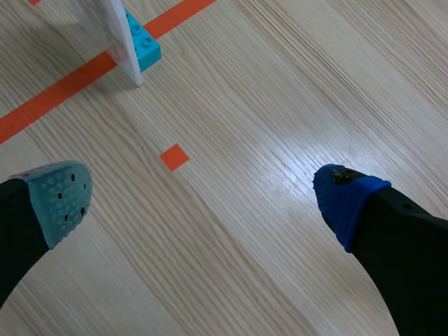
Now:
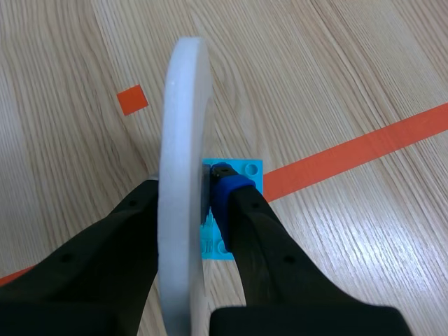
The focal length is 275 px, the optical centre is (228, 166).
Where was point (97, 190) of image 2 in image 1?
[30, 60]
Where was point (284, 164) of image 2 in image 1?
[164, 10]
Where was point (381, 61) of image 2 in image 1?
out of view
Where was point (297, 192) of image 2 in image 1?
[180, 27]
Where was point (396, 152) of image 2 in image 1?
out of view
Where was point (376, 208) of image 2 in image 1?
[236, 24]
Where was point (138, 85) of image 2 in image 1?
out of view
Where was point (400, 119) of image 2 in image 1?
out of view
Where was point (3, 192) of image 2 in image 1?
out of view
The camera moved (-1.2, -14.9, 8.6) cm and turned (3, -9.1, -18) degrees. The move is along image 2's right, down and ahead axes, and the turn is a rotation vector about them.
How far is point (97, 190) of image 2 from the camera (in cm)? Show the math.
In image 1: (30, 60)
Lens distortion: small
Without the rotation = (30, 60) rotated by (-3, 9.1, 18) degrees = (127, 40)
Parallax in y = 40 − 190 = -150 px
Pixels from centre = 40 − 166 = -126 px
Depth = (focal length × move down − pixels from centre × move ahead) ÷ parallax = (275 × (-14.9) − (-126) × 8.6) ÷ (-150) = (-4097.5 − (-1083.6)) ÷ (-150) = -3013.9 ÷ (-150) = 20.1 cm
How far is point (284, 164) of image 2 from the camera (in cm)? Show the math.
In image 1: (164, 10)
Lens distortion: small
Without the rotation = (164, 10) rotated by (-3, 9.1, 18) degrees = (256, 25)
Parallax in y = 25 − 164 = -139 px
Pixels from centre = 25 − 166 = -141 px
Depth = (focal length × move down − pixels from centre × move ahead) ÷ parallax = (275 × (-14.9) − (-141) × 8.6) ÷ (-139) = (-4097.5 − (-1212.6)) ÷ (-139) = -2884.9 ÷ (-139) = 20.8 cm
